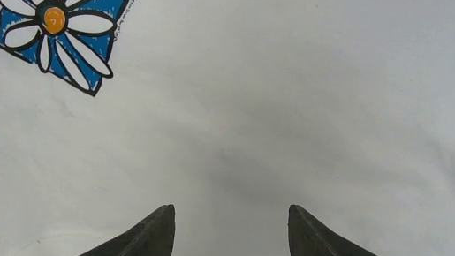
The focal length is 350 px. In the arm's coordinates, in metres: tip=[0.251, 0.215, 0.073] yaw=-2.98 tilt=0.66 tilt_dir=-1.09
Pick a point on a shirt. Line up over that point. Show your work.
Shirt: pixel (304, 86)
Where the gripper would land: (255, 179)
Offset right in the picture ≈ 0.027 m
Offset up in the picture ≈ 0.052 m
Picture right, in the arm's axes = (cos(yaw), sin(yaw)) = (cos(-2.98), sin(-2.98)) = (-0.987, -0.161)
Picture up, in the arm's axes = (-sin(yaw), cos(yaw)) = (0.161, -0.987)
Move = offset right × picture right + offset up × picture up = 0.027 × (-0.987, -0.161) + 0.052 × (0.161, -0.987) = (-0.018, -0.056) m
Goal = tip + move = (0.251, 0.215) + (-0.018, -0.056) = (0.233, 0.159) m
Length of the move = √((-0.018)² + (-0.056)²) = 0.059 m
Lined up before moving (within 0.02 m)? 0.059 ≥ 0.02, so no
